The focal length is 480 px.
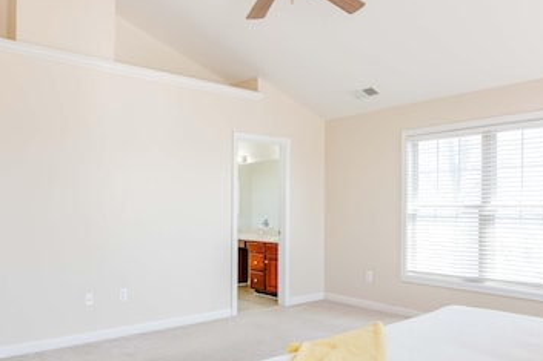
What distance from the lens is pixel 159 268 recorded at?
4.94m

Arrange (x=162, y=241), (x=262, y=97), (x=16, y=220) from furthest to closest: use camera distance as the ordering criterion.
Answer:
(x=262, y=97) → (x=162, y=241) → (x=16, y=220)

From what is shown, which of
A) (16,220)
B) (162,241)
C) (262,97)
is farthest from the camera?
(262,97)

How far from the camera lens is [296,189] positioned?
20.3ft

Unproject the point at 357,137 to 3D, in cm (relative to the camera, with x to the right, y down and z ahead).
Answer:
(110, -53, 607)

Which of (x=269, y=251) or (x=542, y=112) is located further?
(x=269, y=251)

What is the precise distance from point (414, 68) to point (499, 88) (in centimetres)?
84

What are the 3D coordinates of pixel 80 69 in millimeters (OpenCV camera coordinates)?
(-1721, -992, 4530)

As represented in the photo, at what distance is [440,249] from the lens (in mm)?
5183

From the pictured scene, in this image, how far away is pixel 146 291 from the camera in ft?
15.9

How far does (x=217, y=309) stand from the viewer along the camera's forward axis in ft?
17.5

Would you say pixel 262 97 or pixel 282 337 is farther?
pixel 262 97

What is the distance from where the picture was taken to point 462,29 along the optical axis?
4.09 m

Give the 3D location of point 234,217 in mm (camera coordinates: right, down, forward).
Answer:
(-413, 432, 5510)

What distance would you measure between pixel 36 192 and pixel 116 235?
80 centimetres

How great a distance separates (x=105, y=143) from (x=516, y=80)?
3.92 m

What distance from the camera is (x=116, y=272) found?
15.2 feet

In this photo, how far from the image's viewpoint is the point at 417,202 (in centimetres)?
544

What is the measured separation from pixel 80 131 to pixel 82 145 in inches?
4.9

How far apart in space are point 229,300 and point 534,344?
3.69 meters

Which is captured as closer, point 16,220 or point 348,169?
point 16,220

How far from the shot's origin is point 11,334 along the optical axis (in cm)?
404

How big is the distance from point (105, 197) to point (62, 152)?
545 millimetres
